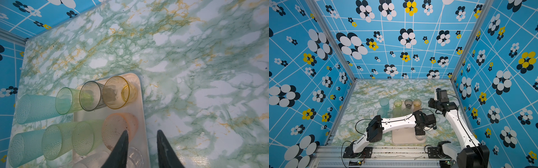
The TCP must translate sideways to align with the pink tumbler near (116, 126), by 5 cm left.
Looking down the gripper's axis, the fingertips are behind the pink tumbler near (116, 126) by 8 cm.
